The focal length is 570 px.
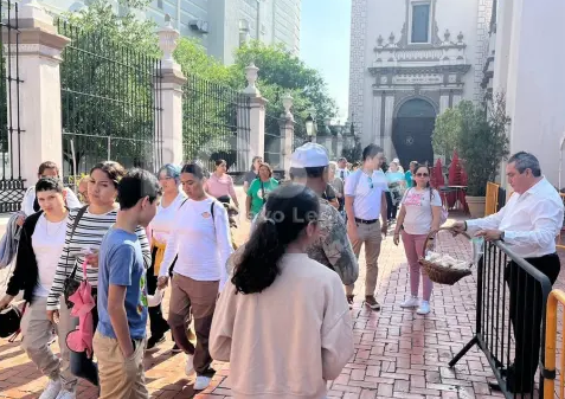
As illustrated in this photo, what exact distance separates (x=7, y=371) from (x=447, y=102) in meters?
32.9

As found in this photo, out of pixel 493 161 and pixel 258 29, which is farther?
pixel 258 29

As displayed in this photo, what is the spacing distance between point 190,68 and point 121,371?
65.8ft

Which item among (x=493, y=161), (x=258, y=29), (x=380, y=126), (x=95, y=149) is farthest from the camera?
(x=258, y=29)

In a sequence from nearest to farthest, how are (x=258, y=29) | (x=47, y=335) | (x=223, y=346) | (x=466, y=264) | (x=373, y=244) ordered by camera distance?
(x=223, y=346)
(x=47, y=335)
(x=466, y=264)
(x=373, y=244)
(x=258, y=29)

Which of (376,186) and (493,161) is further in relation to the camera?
(493,161)

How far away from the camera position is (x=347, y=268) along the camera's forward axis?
3167 millimetres

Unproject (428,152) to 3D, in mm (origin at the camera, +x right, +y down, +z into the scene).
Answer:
(8858, -2875, 34708)

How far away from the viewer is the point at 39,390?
418 cm

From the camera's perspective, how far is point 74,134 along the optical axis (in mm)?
7930

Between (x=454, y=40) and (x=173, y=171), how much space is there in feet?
106

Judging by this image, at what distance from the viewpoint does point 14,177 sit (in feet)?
23.2

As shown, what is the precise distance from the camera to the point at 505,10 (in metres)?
20.8

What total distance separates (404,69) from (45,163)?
31.6m

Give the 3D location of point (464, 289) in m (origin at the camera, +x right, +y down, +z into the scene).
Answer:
(2.49, 1.23, 7.75)

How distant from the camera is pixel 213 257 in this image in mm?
4216

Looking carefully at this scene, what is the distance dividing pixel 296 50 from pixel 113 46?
2380 inches

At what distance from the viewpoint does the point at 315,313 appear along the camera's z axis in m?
2.03

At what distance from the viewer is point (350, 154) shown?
33082 mm

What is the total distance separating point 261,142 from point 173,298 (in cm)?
1097

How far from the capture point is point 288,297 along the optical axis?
2040 millimetres

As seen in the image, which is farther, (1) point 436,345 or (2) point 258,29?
(2) point 258,29

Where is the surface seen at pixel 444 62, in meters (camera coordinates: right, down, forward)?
(9.65, -8.17, 34.08)
